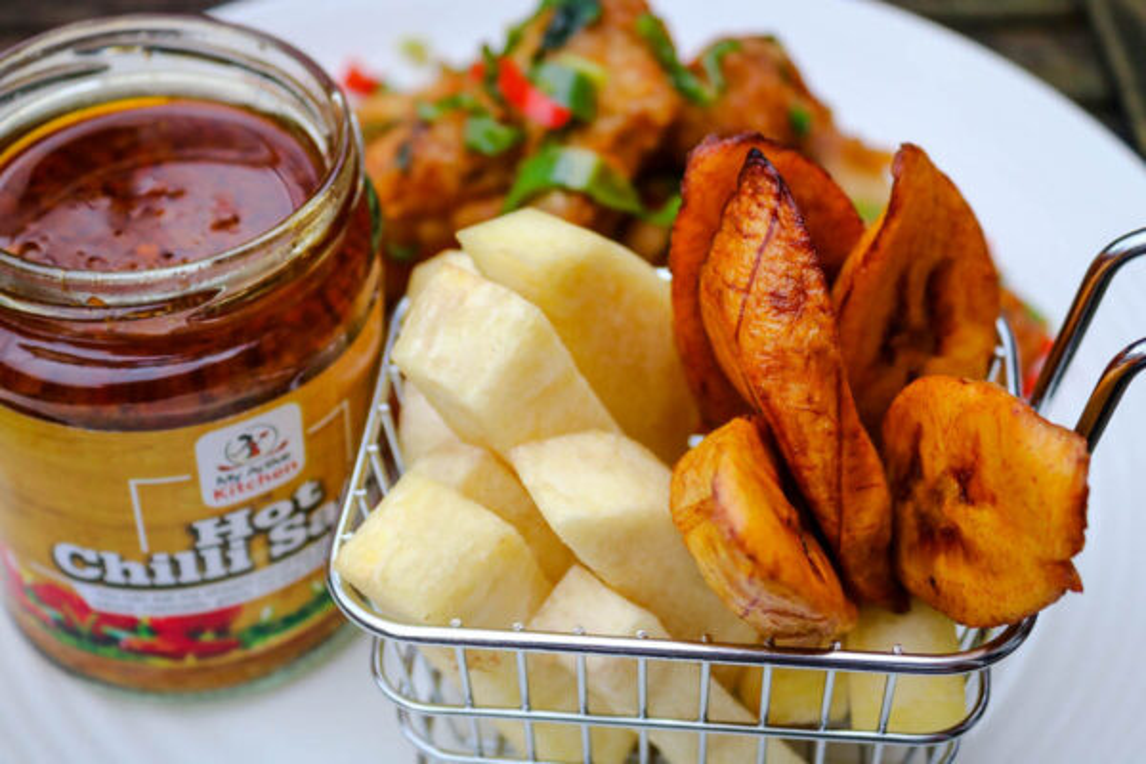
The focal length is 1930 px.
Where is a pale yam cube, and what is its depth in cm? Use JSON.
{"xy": [596, 318], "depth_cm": 35.9}
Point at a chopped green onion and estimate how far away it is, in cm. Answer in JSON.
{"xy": [572, 178], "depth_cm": 43.2}
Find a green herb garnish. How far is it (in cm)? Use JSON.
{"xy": [673, 62], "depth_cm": 45.6}
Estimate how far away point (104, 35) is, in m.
0.400
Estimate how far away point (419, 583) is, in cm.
33.0
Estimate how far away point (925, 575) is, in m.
0.326
